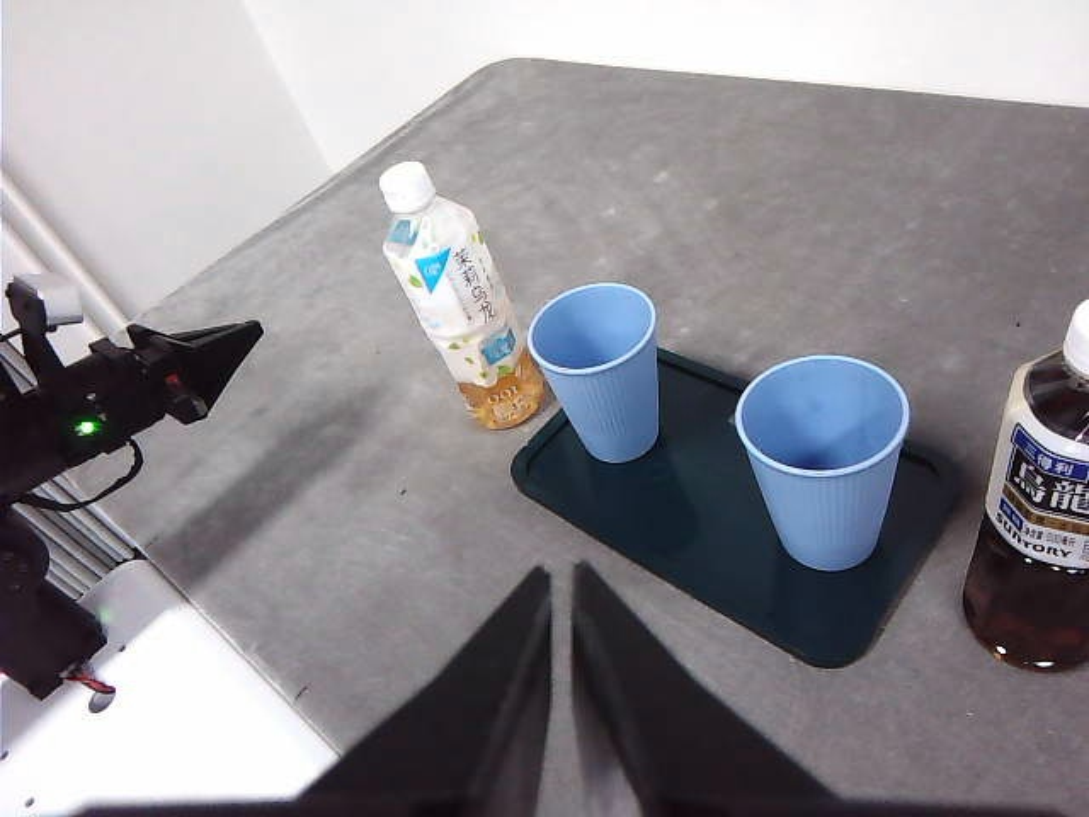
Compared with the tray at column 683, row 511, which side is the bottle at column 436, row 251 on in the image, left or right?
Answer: left
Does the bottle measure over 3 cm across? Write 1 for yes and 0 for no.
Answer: 1
